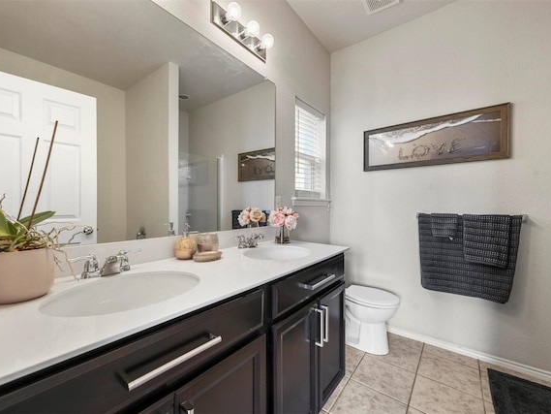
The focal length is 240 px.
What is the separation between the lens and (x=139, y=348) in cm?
54

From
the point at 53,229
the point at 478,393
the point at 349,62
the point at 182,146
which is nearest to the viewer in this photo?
the point at 53,229

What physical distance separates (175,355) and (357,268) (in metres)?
2.04

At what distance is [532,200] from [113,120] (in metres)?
2.52

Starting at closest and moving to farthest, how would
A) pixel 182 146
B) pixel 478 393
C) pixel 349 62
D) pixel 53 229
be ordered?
1. pixel 53 229
2. pixel 182 146
3. pixel 478 393
4. pixel 349 62

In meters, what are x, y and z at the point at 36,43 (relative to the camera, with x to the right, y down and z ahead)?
(-0.84, -0.58, 0.80)

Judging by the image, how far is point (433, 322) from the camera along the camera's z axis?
1.99 meters

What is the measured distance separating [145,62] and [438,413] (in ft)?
7.83

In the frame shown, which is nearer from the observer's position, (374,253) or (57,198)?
(57,198)

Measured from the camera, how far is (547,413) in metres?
1.34

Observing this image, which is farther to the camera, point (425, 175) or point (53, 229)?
point (425, 175)

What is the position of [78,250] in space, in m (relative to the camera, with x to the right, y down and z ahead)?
(-0.76, 0.17, 0.88)

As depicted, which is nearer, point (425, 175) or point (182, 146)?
point (182, 146)

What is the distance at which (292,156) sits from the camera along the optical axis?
1997 mm

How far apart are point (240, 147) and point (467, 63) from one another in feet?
6.04

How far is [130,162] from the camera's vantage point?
1032 millimetres

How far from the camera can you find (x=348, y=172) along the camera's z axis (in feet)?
7.84

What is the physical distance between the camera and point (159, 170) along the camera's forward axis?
3.74ft

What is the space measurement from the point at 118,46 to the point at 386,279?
2.47 m

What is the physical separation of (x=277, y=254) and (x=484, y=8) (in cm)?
233

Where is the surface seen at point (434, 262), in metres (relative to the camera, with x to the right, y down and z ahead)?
(1.23, 0.43, 1.89)

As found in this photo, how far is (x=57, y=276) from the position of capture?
83 cm

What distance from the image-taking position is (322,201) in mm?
2353
